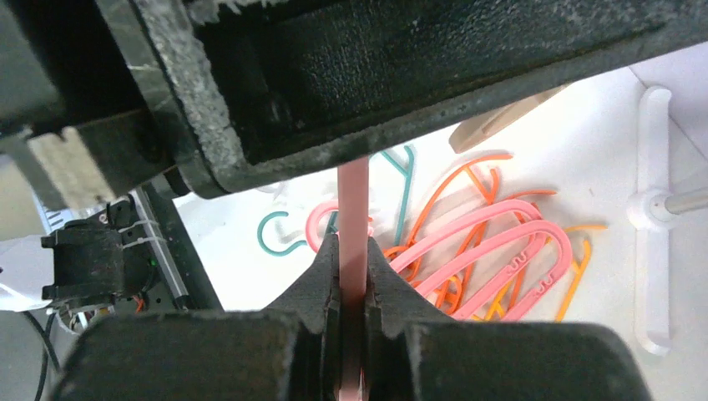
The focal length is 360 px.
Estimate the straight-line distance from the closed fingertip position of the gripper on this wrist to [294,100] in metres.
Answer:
0.096

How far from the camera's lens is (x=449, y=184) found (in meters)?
0.514

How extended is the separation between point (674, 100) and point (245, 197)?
2.110ft

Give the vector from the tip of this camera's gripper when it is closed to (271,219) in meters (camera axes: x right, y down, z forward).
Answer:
(-0.116, 0.009, 0.348)

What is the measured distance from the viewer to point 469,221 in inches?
18.19

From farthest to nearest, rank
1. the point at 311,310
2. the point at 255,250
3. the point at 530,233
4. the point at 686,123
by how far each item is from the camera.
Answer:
the point at 686,123 > the point at 255,250 > the point at 530,233 > the point at 311,310

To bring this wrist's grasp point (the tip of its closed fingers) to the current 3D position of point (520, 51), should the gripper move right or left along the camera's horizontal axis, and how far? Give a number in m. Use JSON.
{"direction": "right", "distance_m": 0.028}

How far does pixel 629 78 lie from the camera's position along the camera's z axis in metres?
0.556

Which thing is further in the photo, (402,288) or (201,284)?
(201,284)

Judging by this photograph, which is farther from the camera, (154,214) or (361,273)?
(154,214)

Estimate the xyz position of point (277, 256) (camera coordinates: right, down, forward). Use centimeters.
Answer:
(-10.7, 7.6, 48.7)

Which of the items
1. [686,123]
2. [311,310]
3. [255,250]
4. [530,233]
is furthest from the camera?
[686,123]

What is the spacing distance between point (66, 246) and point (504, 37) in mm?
422

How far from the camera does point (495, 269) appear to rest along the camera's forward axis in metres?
0.478

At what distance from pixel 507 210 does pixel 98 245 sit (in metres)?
0.472

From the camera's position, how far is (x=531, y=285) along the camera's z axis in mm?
468

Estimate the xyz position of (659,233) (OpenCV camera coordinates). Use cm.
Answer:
(41.1, 4.5, 48.4)

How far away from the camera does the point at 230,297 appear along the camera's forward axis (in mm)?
474

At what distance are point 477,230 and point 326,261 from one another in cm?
40.9

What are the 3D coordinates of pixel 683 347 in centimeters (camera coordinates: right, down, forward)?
(42.6, 19.2, 46.6)

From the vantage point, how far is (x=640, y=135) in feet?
1.728

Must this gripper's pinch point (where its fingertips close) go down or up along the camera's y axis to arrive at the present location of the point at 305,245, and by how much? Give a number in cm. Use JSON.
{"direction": "down", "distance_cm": 4.3}

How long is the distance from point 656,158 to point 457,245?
1.039 feet

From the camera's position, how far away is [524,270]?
1.542ft

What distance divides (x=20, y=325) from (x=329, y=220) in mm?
420

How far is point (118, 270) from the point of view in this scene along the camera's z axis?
372 millimetres
